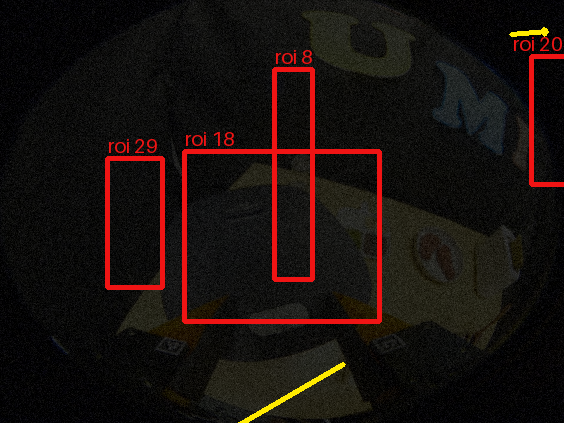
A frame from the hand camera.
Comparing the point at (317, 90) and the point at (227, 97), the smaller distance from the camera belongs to the point at (317, 90).
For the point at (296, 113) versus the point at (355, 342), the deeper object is the point at (296, 113).
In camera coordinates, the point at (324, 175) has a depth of 0.70 meters.
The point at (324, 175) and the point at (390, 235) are 0.35 meters apart.
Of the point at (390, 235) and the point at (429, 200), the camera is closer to the point at (390, 235).
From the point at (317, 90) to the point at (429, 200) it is 0.64 meters.
